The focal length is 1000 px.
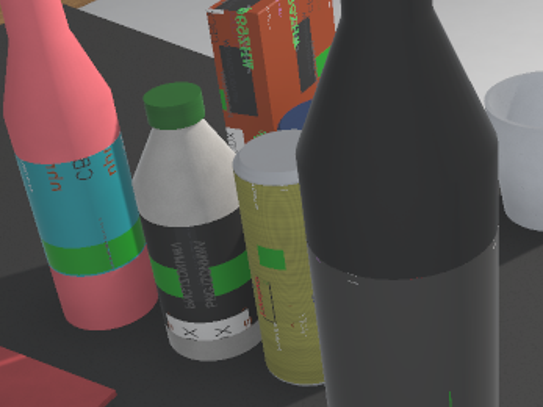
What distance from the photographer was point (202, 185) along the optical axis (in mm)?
522

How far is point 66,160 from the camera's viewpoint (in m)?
0.557

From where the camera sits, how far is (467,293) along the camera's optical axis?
372 millimetres

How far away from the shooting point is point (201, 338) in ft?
1.861

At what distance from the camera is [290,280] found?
50.4 centimetres

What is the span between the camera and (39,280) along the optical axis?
672mm

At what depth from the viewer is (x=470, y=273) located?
368 mm

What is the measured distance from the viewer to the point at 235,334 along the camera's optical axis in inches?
22.38

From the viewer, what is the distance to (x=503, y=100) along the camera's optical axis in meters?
0.662

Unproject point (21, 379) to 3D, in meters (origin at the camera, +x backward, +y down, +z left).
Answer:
(-0.577, 0.101, 0.143)
